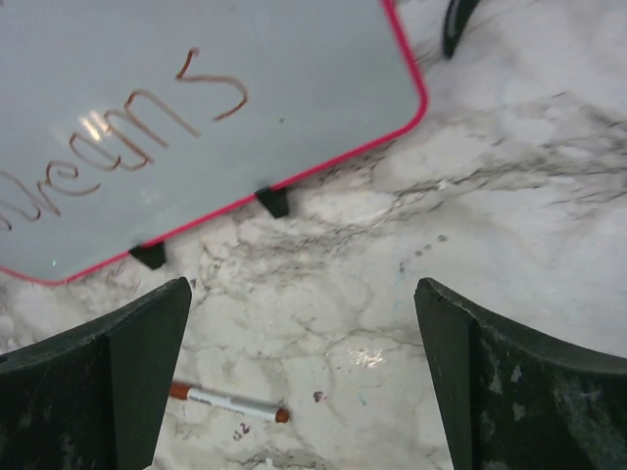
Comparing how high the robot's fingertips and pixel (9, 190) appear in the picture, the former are lower.
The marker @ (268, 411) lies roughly 21.4 cm from the fingertips.
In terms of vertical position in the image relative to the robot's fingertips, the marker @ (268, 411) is further down.
